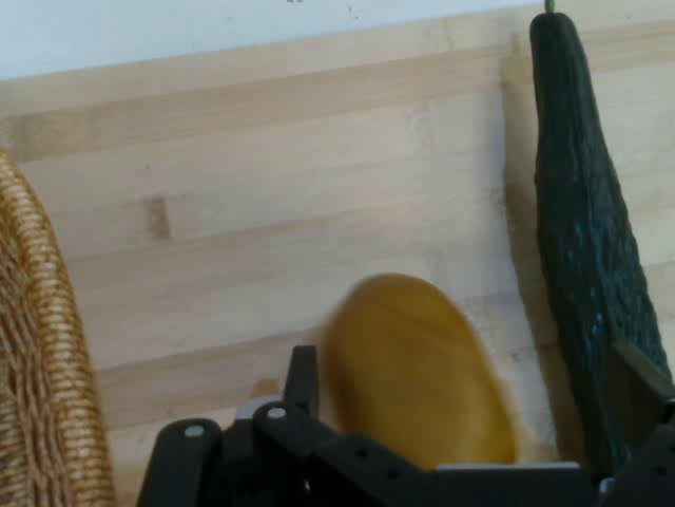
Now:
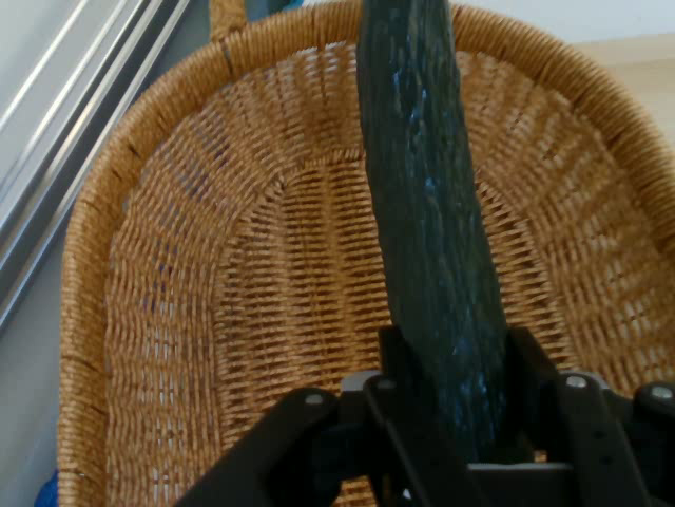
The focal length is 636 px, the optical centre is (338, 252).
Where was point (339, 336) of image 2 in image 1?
out of view
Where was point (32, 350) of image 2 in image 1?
out of view
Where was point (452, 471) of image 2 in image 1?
on the gripper
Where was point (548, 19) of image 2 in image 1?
[101, 34]
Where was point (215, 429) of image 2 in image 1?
out of view
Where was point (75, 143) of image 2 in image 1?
out of view
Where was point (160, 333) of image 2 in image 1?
out of view
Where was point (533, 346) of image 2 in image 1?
on the gripper
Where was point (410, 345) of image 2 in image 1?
moved
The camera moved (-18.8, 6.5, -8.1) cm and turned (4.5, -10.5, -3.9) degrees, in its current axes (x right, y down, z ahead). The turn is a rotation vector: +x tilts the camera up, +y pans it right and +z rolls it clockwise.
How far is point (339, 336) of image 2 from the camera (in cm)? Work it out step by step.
Match in image 1: out of view, so can't triangulate
Depth ≈ 32.2 cm
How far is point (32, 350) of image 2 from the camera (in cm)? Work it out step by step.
Match in image 1: out of view, so can't triangulate
Depth ≈ 35.3 cm
